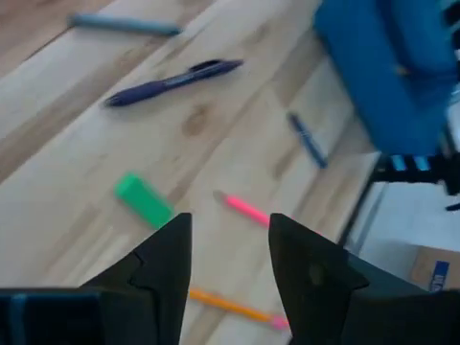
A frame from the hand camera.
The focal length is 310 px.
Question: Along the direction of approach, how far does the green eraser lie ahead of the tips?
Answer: 11.7 centimeters more.

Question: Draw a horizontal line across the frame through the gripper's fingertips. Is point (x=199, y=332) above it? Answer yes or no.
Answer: No.

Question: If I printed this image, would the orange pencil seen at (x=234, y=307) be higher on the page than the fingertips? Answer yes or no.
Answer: No.

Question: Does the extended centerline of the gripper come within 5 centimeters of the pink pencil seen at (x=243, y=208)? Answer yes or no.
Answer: No

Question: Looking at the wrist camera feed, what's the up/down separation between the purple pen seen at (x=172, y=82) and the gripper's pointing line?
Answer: 4.0 centimeters up.

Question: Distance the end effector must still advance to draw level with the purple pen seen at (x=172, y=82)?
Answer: Something like 16.0 centimeters.

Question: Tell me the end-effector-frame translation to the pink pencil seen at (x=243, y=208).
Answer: The TCP reaches the pink pencil seen at (x=243, y=208) after a tool-frame translation of 2.4 centimeters right, 7.6 centimeters down and 17.3 centimeters forward.

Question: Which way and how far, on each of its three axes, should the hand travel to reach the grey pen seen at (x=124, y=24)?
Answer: Looks like 7.2 centimeters left, 8.2 centimeters up and 15.5 centimeters forward.

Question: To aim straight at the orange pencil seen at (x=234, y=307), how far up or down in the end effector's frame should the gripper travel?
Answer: 16.1 centimeters down relative to the gripper axis.

